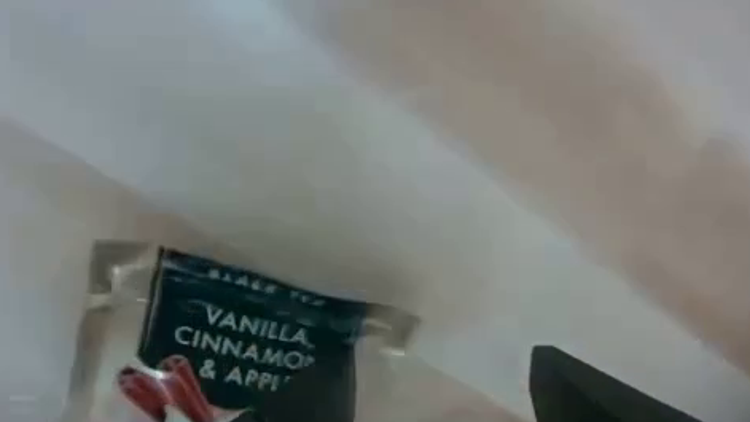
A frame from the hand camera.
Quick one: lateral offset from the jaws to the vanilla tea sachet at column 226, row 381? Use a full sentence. The arm's lateral step to align the jaws with the vanilla tea sachet at column 226, row 381 is 4.7 cm left.
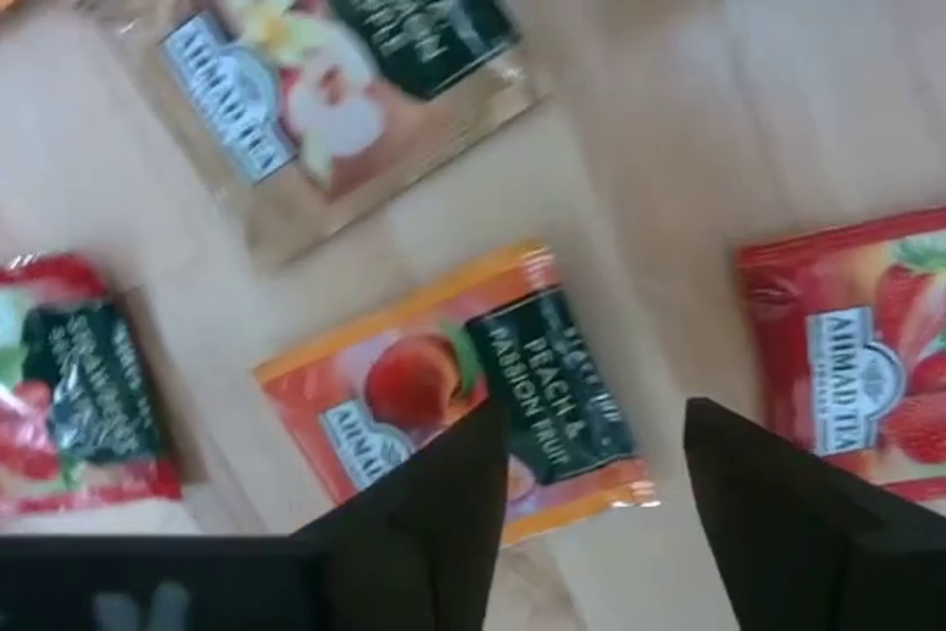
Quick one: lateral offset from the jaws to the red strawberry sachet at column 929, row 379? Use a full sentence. The arm's lateral step to align the jaws with the red strawberry sachet at column 929, row 379 is 6.7 cm right.
